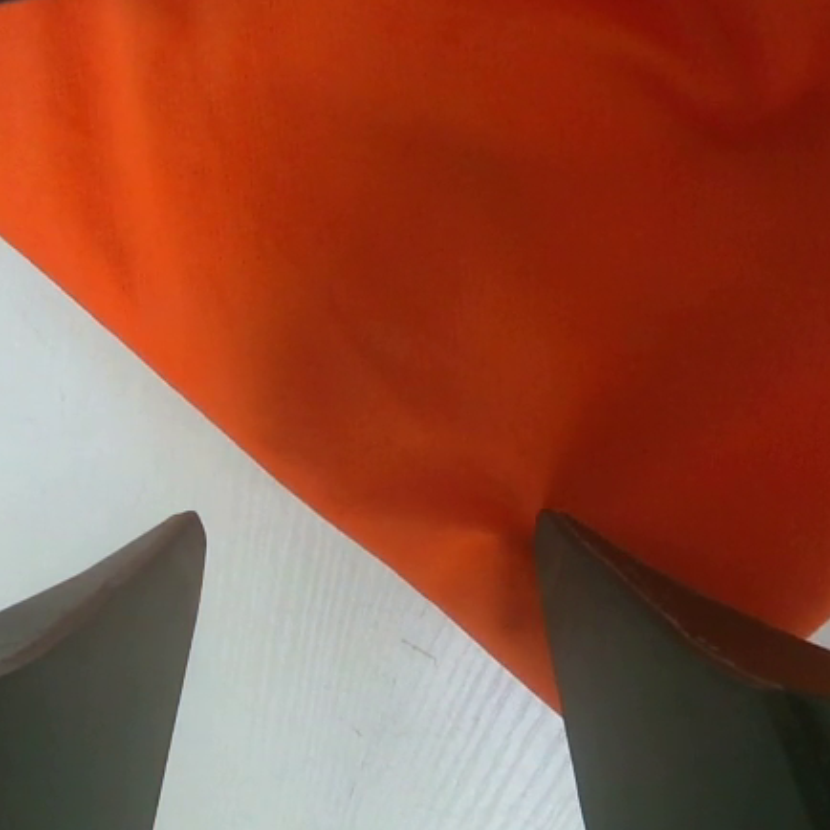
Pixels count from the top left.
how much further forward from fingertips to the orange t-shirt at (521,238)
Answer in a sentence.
The gripper's remaining advance to be level with the orange t-shirt at (521,238) is 32 mm.

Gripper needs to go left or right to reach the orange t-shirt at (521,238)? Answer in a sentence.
In the photo, the orange t-shirt at (521,238) is found to the right of the gripper.

